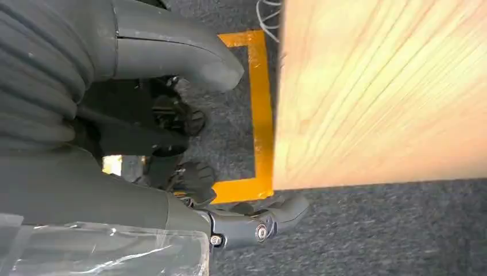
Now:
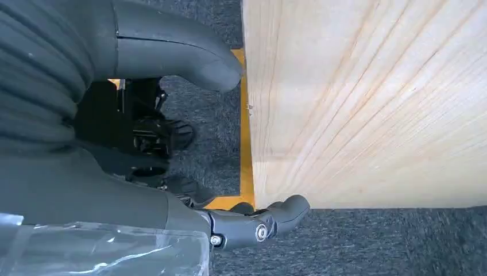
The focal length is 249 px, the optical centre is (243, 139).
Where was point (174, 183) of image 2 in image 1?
[190, 169]
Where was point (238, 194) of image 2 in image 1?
[254, 176]
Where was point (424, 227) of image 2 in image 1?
[445, 198]
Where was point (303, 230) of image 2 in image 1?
[321, 208]
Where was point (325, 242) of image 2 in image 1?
[345, 218]
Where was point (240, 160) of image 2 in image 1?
[254, 142]
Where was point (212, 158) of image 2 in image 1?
[225, 143]
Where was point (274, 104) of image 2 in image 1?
[310, 48]
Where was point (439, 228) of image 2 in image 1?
[461, 199]
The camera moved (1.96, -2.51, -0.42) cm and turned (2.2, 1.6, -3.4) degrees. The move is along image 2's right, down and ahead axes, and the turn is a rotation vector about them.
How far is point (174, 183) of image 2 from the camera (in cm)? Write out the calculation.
In image 1: (190, 169)
Lens distortion: small
With the camera's turn undone = (190, 169) rotated by (-2.2, -1.6, 3.4) degrees = (180, 176)
Disparity in y = 176 - 183 = -7 px, too small to triangulate
Estimated depth ~ 79.2 cm
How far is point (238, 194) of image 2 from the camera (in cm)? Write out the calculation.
In image 1: (254, 176)
Lens distortion: small
With the camera's turn undone = (254, 176) rotated by (-2.2, -1.6, 3.4) degrees = (245, 186)
Disparity in y = 186 - 194 = -8 px, too small to triangulate
Estimated depth ~ 79.5 cm
